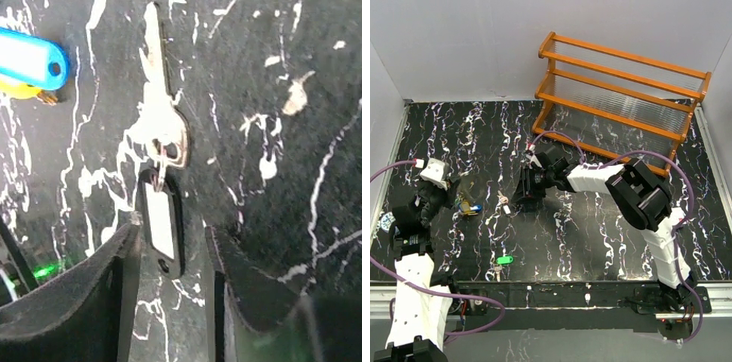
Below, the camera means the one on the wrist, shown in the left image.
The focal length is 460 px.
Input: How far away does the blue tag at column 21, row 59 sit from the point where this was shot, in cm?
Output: 20.1 cm
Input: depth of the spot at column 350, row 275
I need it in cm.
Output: 11.2 cm
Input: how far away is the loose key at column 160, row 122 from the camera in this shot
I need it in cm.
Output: 15.9 cm
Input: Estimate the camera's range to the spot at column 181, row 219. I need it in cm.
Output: 16.8 cm
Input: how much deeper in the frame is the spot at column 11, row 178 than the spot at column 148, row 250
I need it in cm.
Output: 15.7 cm
